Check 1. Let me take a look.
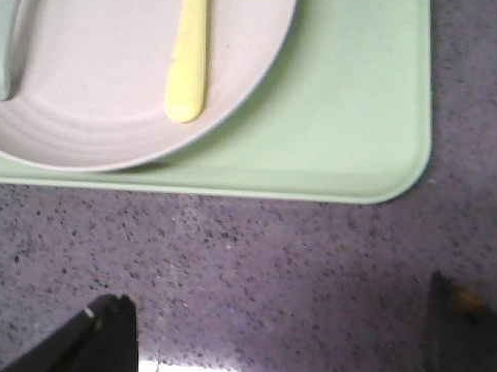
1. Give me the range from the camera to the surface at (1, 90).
311 mm.
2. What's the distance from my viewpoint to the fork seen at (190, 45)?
299 mm.
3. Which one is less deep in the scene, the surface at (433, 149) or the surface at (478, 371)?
The surface at (478, 371).
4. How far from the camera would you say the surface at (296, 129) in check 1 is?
284 mm.
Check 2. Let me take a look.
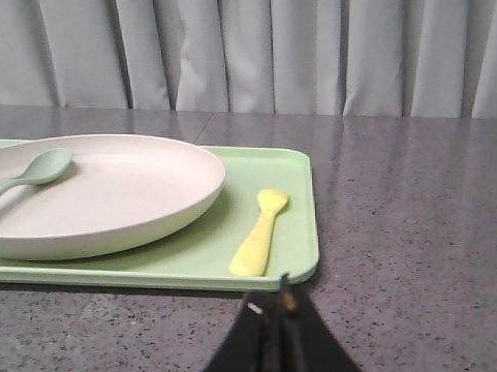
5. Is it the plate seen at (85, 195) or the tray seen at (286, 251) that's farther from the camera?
The plate.
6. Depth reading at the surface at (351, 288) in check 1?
260 mm.
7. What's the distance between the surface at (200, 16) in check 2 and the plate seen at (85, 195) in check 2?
364 mm.
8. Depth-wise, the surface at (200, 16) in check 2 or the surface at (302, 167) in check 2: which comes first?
The surface at (302, 167) in check 2.
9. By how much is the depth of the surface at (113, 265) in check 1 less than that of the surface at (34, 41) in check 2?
464 mm.
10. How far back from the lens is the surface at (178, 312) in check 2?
291 mm.
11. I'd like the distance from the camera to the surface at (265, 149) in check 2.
540 mm.
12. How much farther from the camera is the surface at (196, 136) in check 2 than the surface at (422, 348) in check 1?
384 mm.
